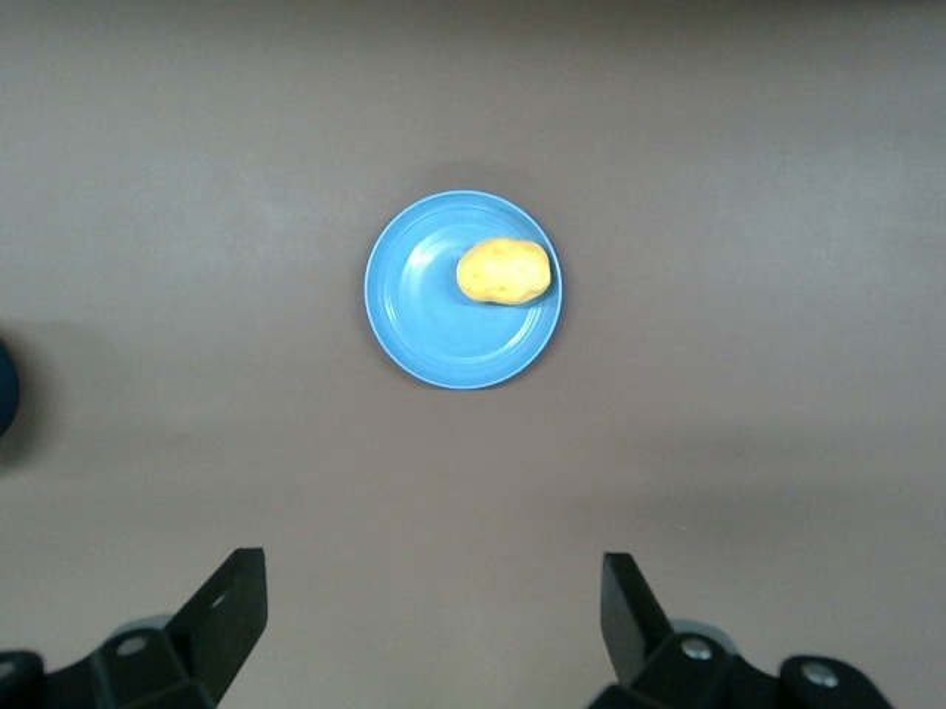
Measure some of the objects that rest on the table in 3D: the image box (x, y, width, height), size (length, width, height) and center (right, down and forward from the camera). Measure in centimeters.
1. blue plate: [365, 191, 198, 197], [19.4, 19.3, 1.8], [-0.9, -6.5, 58.7] cm

